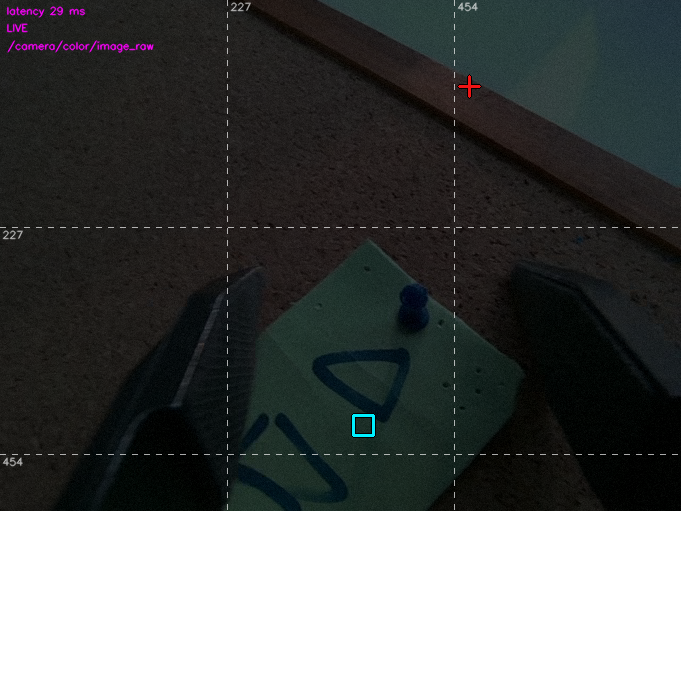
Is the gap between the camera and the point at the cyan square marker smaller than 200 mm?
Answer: Yep
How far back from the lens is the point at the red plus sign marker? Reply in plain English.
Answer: The point at the red plus sign marker sits about 135 mm away.
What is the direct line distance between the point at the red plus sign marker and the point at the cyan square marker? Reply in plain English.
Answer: It comes to 108 mm.
